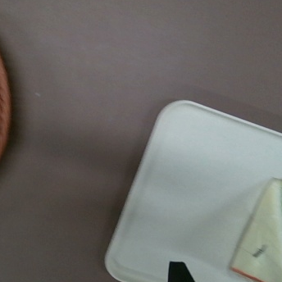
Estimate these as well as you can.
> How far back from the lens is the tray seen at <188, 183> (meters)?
around 0.430 m
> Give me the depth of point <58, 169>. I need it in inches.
around 16.5 in
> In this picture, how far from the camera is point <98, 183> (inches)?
around 16.7 in
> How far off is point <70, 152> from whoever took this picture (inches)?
around 16.4 in
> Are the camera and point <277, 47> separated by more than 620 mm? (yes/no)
no
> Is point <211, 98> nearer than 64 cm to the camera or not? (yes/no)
yes
